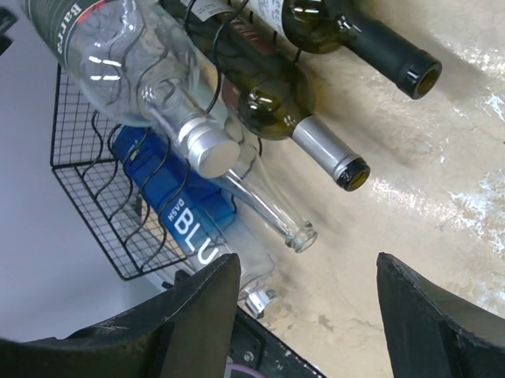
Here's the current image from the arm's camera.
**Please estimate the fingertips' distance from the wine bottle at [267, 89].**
9 in.

